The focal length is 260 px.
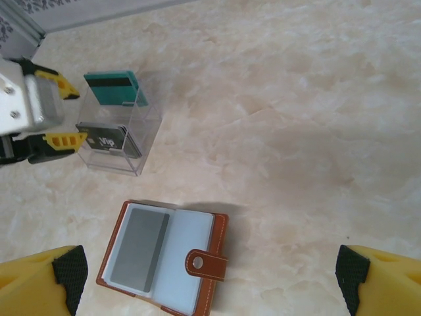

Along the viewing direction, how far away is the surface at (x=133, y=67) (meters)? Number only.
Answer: 0.48
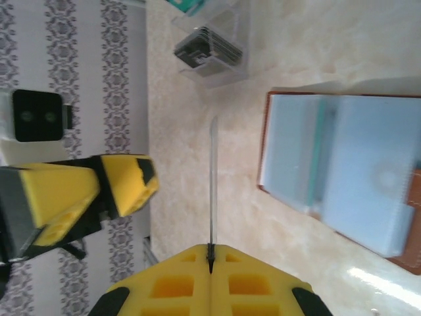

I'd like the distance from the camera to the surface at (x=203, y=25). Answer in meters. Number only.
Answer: 0.27
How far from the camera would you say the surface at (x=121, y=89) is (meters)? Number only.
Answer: 0.75
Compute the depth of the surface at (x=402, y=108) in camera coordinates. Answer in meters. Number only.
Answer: 0.15
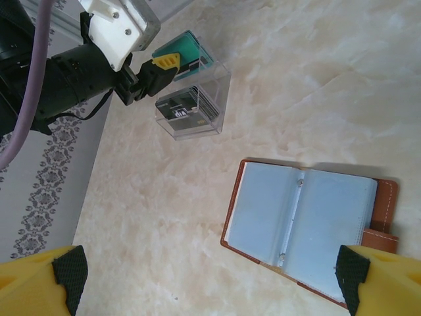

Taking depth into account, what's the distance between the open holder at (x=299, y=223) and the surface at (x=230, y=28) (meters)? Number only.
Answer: 0.32
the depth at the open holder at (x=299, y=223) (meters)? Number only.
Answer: 0.23
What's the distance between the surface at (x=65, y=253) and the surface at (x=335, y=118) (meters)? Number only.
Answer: 0.25
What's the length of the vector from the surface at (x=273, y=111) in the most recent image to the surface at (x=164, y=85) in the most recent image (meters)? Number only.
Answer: 0.15
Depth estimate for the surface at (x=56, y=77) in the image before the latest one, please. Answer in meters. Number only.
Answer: 0.67
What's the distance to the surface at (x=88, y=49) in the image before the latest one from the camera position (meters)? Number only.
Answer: 0.71
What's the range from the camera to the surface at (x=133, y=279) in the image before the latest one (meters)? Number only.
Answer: 0.07
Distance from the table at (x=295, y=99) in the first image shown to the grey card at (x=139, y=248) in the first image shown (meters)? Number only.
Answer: 0.26
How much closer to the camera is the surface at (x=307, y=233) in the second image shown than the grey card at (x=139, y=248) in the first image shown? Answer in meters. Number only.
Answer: 0.07
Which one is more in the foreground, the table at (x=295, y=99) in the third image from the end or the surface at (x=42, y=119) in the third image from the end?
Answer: surface at (x=42, y=119) in the third image from the end
